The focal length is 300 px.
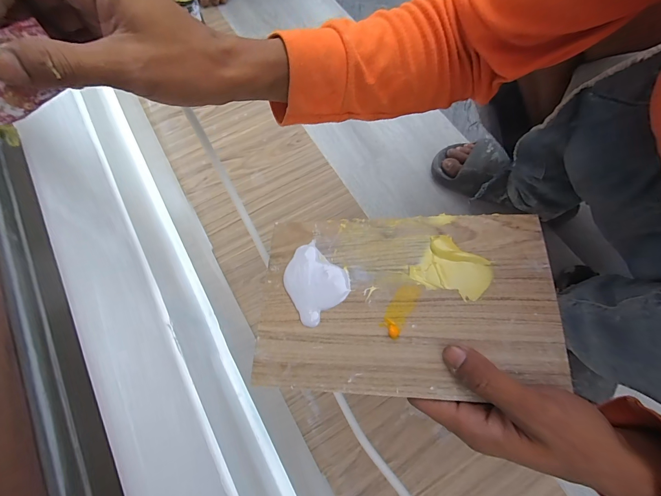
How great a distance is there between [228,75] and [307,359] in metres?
0.23

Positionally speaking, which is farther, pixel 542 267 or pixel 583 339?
pixel 583 339

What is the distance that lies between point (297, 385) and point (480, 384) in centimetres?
13.5

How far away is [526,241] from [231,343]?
48.6 centimetres

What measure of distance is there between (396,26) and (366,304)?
24.9 cm

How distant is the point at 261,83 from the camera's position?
23.7 centimetres

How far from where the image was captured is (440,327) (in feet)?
0.81

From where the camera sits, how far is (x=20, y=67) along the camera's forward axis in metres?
0.16

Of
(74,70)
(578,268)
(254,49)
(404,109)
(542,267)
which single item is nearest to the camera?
(74,70)

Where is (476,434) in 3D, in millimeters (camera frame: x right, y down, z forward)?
(100, 128, 209)

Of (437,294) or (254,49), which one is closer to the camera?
(254,49)

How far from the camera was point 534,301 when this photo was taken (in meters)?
0.24

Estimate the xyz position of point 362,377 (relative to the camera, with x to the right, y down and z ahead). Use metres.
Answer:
(0.025, 0.101, 0.239)

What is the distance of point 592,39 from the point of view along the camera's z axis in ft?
0.82

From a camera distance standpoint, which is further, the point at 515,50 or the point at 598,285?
the point at 598,285

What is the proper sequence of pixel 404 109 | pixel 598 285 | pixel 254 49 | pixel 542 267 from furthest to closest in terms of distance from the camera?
pixel 598 285 → pixel 404 109 → pixel 542 267 → pixel 254 49

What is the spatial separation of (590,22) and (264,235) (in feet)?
1.78

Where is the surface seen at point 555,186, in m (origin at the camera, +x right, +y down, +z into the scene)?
(0.394, -0.107, 0.534)

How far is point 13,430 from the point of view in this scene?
0.12 meters

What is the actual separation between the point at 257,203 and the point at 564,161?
55.3 cm

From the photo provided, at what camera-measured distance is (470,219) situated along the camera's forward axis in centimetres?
27.9

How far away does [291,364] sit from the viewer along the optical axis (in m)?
0.25

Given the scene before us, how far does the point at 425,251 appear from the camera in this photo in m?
0.27
